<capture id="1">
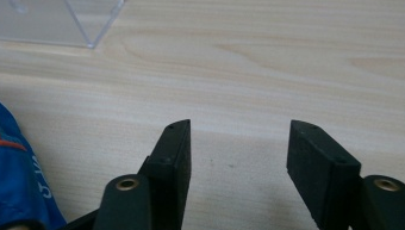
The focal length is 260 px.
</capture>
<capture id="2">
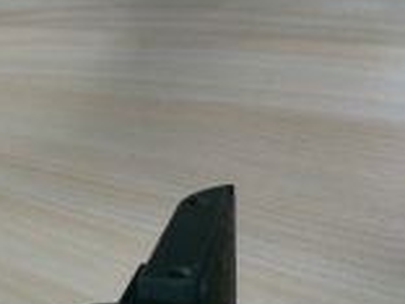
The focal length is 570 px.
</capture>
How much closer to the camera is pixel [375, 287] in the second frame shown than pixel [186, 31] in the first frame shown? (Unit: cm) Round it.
4
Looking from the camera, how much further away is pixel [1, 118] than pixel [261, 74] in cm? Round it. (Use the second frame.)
9
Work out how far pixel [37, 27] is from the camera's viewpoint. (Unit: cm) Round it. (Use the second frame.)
30
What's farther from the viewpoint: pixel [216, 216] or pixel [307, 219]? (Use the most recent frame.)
pixel [307, 219]
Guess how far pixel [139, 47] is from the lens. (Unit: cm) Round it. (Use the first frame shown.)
18
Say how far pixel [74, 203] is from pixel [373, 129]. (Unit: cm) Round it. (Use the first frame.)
15
